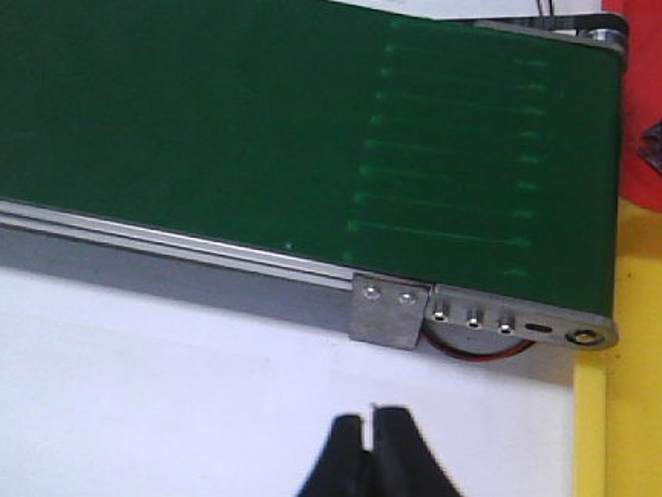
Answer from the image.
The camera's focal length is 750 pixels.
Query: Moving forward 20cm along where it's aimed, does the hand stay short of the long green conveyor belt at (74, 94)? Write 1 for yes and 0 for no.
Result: 1
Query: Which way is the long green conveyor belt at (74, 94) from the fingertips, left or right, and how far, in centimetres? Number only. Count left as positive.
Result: 13.9
